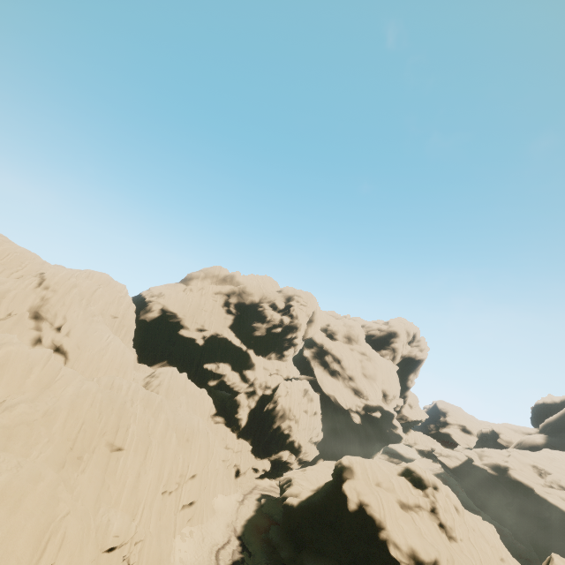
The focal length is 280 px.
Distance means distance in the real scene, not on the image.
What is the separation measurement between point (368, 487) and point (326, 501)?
5459mm

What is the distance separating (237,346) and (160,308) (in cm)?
1723

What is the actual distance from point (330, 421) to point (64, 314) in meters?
56.1

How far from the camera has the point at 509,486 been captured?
1944 inches

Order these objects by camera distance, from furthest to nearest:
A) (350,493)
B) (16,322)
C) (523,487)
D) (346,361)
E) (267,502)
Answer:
(346,361)
(523,487)
(267,502)
(16,322)
(350,493)

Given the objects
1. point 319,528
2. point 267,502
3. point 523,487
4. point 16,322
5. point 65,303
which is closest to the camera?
point 319,528

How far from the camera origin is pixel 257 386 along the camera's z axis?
175ft

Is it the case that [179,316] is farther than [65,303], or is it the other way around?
[179,316]

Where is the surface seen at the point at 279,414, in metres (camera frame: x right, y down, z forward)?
(-0.57, 24.45, 52.34)

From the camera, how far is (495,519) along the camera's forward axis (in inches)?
2069

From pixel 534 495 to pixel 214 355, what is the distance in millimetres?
59451

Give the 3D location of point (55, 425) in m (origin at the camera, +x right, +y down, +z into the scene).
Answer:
(-15.72, 9.92, 19.53)

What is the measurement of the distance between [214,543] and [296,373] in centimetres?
3251

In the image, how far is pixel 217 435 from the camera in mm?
47125

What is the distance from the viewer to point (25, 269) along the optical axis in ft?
128

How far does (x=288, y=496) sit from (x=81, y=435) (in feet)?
81.7

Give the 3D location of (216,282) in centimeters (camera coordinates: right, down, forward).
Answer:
(-1685, -11, 7238)

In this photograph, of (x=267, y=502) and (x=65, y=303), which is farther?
(x=267, y=502)

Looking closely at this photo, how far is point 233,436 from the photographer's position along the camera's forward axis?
48.2m

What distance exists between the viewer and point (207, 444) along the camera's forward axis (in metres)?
34.9

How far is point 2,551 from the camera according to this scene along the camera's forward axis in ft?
33.8

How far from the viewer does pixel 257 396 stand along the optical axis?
52.7m

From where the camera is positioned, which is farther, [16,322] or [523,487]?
[523,487]
